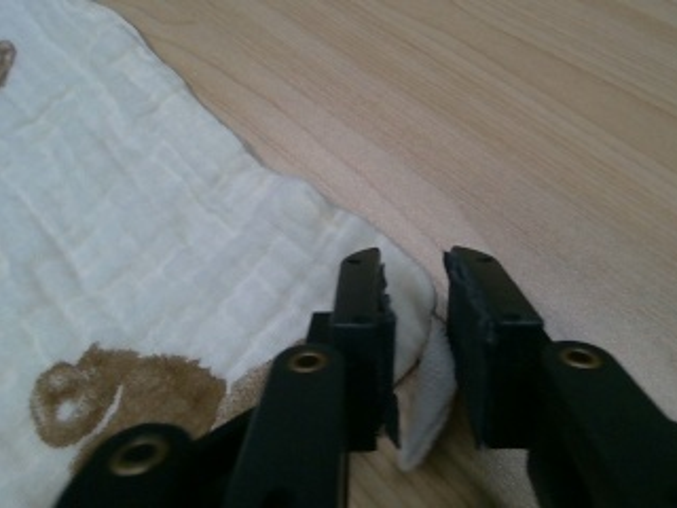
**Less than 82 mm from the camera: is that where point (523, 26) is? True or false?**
False

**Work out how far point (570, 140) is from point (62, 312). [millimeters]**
151 mm

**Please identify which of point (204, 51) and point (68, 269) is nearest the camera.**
Point (68, 269)

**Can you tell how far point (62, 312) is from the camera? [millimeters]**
130 mm

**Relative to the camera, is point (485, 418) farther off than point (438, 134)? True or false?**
False

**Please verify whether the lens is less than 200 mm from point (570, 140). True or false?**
True

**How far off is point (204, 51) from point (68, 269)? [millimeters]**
91 mm

